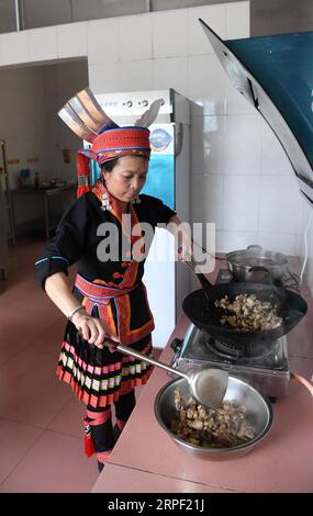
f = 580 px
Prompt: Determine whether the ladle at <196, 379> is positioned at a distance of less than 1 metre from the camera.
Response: No.

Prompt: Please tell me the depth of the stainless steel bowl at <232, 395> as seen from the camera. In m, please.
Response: 1.76 metres.

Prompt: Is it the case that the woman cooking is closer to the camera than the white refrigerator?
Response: Yes.

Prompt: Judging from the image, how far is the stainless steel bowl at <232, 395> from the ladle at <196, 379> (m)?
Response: 0.14 metres.

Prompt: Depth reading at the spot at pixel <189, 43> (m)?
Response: 3.87 metres.

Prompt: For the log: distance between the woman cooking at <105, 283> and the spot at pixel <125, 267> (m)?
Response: 0.10 metres.

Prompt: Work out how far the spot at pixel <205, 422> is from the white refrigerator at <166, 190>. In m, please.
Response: 2.16 metres.

